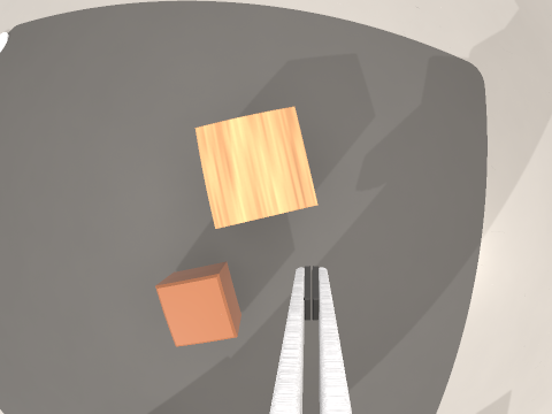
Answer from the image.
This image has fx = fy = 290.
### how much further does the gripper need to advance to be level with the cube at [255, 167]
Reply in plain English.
The gripper's remaining advance to be level with the cube at [255, 167] is 0.7 inches.

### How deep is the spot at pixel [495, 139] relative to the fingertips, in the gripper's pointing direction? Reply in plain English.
The spot at pixel [495, 139] lies ahead of the gripper tips, along the gripper axis, by 3.6 inches.

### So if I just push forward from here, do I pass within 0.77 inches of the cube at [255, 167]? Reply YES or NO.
NO

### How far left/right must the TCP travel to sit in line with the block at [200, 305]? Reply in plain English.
Centering the tool tip on the block at [200, 305] calls for a sideways translation of 1.8 inches to the left.

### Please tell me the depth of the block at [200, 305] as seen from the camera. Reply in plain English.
The range from the camera to the block at [200, 305] is 4.4 inches.

